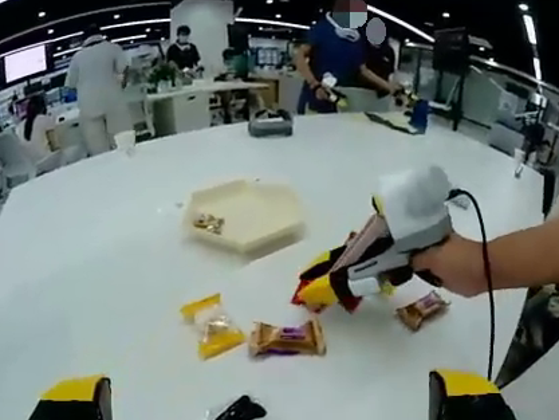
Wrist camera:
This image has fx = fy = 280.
distance camera to the spot at (318, 346)	281 mm
distance between the spot at (318, 346) and the spot at (184, 114)	2829 mm
the spot at (298, 219) distance to camera	485 mm
